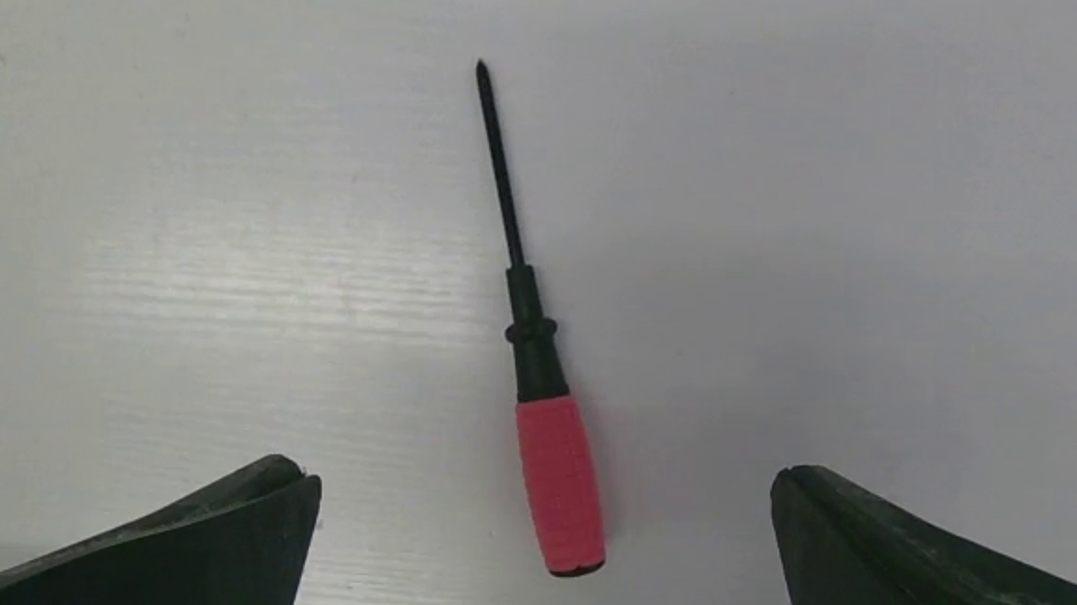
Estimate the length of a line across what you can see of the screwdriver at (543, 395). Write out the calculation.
Physical span ≈ 16.3 cm
Edge pixels: (477, 65), (579, 574)
Apparent span = √((579 - 477)² + (574 - 65)²) = 519 px
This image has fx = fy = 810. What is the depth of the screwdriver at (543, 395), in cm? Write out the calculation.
Depth = focal length · physical span / apparent span = 810 · 16.3 / 519 = 25.4 cm
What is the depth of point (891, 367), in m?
0.271
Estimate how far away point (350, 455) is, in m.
0.264
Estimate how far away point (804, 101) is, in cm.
26.3
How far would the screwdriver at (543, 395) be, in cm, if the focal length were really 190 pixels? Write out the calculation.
Depth = focal length · physical span / apparent span = 190 · 16.3 / 519 = 6.0 cm
